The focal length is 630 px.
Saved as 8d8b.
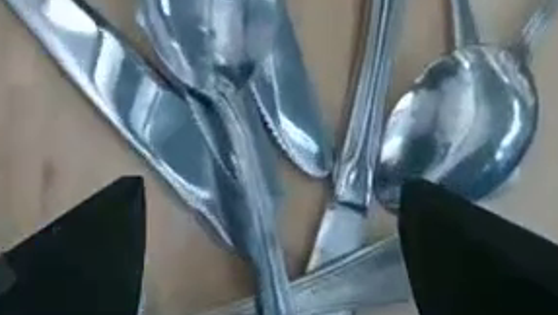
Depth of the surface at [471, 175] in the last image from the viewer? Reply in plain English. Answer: Somewhere near 188 millimeters.
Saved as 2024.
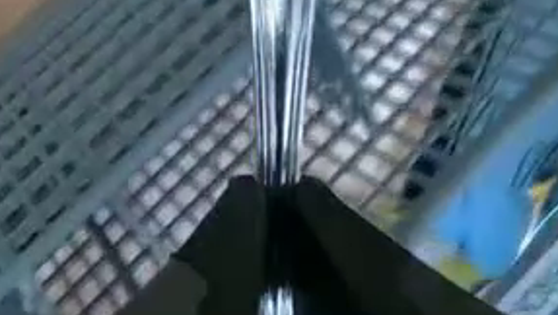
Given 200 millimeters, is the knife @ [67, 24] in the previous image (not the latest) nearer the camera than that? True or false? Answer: True.
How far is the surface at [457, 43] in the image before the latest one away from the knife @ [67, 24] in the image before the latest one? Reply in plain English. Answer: Close to 121 millimeters.
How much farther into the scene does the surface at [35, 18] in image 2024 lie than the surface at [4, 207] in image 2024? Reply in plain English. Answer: Depth difference is 71 millimeters.
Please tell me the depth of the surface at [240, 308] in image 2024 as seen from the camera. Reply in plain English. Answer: 64 millimeters from the camera.
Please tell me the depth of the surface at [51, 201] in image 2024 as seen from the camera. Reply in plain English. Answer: It's roughly 175 millimeters from the lens.
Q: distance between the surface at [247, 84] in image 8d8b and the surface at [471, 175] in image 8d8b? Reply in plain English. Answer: Roughly 71 millimeters in a straight line.
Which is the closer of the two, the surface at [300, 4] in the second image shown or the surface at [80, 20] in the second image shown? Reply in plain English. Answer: Looks like the surface at [300, 4] in the second image shown.
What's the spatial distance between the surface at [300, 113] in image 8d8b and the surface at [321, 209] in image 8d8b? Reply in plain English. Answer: approx 27 millimeters
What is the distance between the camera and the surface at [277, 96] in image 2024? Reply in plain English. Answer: I'd say 102 millimeters.
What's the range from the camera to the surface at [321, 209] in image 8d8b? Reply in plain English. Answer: Looks like 178 millimeters.
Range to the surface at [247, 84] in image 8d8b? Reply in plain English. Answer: 165 millimeters or so.
